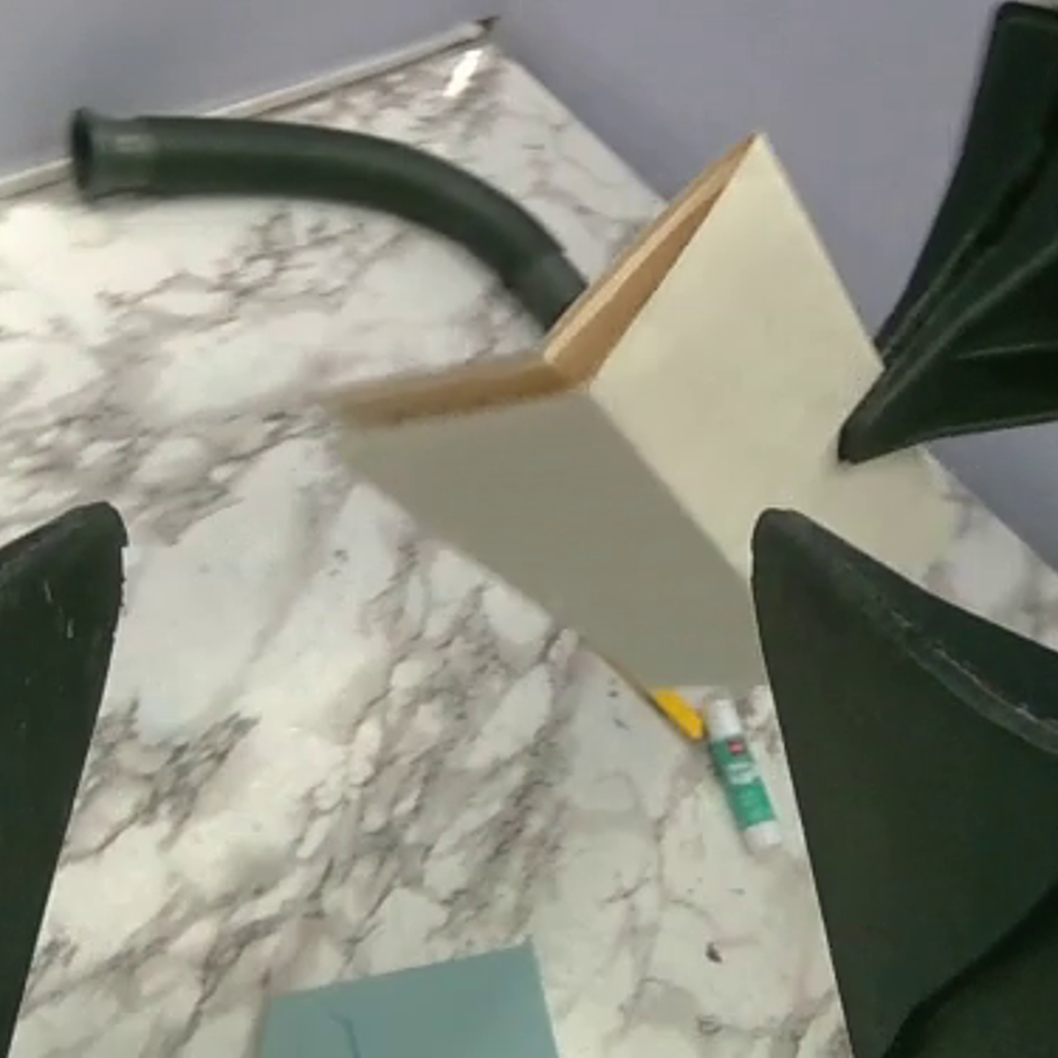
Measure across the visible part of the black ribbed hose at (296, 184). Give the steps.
Physical size ≈ 32.9 cm
Opposite edges: (71, 121), (568, 261)
Size in pixels = √((568 − 71)² + (261 − 121)²) = 516 px
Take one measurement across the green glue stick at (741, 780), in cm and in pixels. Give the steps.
Physical size ≈ 8.2 cm
Opposite edges: (714, 704), (766, 850)
Size in pixels = √((766 − 714)² + (850 − 704)²) = 155 px
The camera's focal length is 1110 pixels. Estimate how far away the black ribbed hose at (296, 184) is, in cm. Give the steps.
Distance from the camera = focal length × physical size ÷ size in pixels = 1110 × 32.9 ÷ 516 = 70.8 cm
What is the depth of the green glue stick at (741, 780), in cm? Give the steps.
Distance from the camera = focal length × physical size ÷ size in pixels = 1110 × 8.2 ÷ 155 = 58.7 cm
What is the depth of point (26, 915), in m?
0.119
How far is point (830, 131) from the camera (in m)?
0.849
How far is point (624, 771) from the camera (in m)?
0.596
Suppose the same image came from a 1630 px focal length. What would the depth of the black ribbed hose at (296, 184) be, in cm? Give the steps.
Distance from the camera = focal length × physical size ÷ size in pixels = 1630 × 32.9 ÷ 516 = 103.9 cm
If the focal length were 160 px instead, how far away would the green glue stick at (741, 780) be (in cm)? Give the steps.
Distance from the camera = focal length × physical size ÷ size in pixels = 160 × 8.2 ÷ 155 = 8.5 cm
